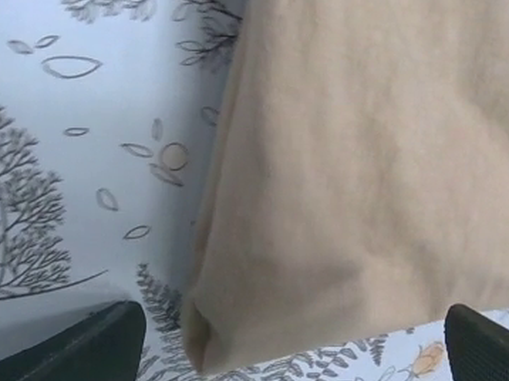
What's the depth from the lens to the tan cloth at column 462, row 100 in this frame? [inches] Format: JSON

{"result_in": 6.3}

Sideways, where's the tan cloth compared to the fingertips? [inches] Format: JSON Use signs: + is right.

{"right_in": 1.9}

